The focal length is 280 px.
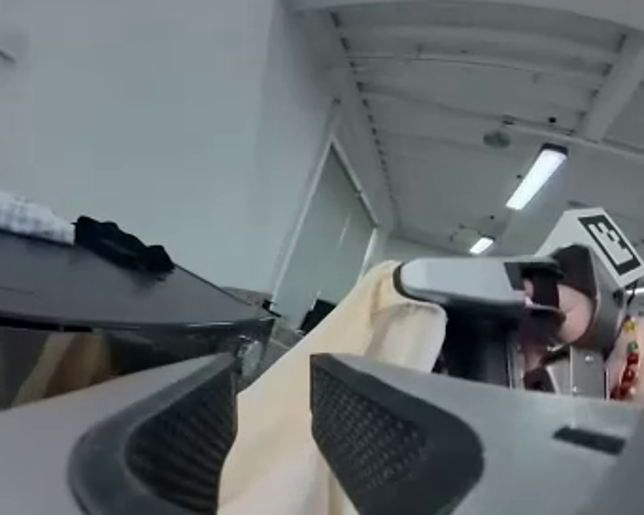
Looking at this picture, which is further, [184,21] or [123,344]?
[184,21]

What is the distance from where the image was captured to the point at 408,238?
5.694 meters

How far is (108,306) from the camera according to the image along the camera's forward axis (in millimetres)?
249

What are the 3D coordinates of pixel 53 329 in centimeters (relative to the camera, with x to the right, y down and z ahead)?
(-20.6, 6.5, 16.5)

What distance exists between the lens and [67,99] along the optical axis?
57.2 cm

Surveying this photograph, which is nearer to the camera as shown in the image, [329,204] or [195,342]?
[195,342]

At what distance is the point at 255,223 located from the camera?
1.731 metres

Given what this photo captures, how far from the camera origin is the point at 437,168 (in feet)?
10.808

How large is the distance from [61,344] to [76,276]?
0.488 ft

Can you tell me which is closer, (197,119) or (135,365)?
(135,365)

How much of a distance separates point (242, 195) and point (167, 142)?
0.591 metres

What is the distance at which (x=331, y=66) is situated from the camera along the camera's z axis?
6.130 ft

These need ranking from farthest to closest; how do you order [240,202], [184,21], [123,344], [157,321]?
[240,202]
[184,21]
[157,321]
[123,344]

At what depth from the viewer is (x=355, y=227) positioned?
4484 millimetres

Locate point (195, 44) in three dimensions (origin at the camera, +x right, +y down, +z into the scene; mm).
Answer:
(-502, -882, 903)

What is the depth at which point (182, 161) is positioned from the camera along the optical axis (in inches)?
42.24

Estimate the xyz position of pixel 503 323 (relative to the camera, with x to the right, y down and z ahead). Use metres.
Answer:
(0.131, 0.049, 0.195)

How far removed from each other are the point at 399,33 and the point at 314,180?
1257 mm

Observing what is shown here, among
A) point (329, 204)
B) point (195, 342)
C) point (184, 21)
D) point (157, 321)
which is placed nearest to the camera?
point (157, 321)

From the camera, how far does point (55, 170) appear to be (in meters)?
0.625

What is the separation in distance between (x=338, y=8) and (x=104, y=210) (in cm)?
188.7

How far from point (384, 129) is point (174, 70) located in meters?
2.410

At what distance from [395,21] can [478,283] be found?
206.7 centimetres
